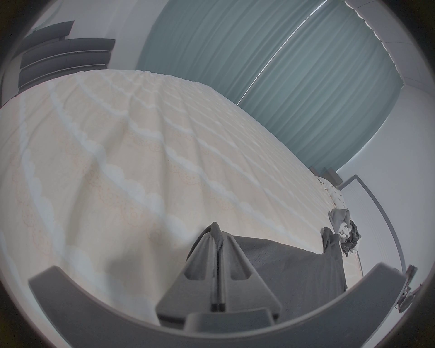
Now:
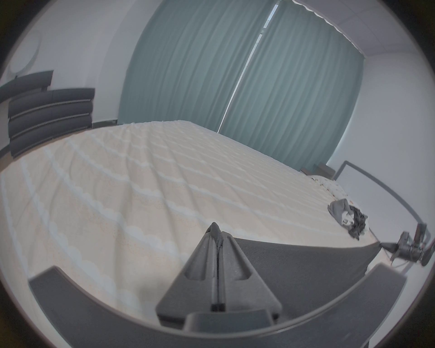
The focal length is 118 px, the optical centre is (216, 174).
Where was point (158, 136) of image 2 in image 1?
[174, 88]
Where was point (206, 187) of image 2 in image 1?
[217, 147]
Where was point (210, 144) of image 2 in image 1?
[228, 111]
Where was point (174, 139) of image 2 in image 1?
[190, 95]
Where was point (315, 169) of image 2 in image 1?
[323, 172]
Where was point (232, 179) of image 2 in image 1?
[246, 149]
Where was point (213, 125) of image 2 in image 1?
[233, 96]
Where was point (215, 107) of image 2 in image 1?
[240, 79]
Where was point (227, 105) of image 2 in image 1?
[253, 80]
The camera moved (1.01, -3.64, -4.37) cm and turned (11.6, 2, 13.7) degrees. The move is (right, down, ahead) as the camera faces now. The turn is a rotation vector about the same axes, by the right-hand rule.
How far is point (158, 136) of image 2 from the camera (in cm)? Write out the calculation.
Same point in image 1: (174, 88)
Lens distortion: too large to triangulate
Depth ~ 46.4 cm
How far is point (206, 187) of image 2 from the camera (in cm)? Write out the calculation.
Same point in image 1: (217, 147)
Lens distortion: small
Without the rotation = (217, 147) rotated by (-11.6, -2, -13.7) degrees = (209, 172)
Parallax in y = 172 - 187 = -15 px
Pixels from centre = 172 - 174 = -2 px
Depth = (focal length * move down - pixels from centre * move ahead) / parallax = (118 * (-3.64) - (-2) * (-4.37)) / (-15) = (-429.52 - 8.74) / (-15) = -438.26 / (-15) = 29.2 cm
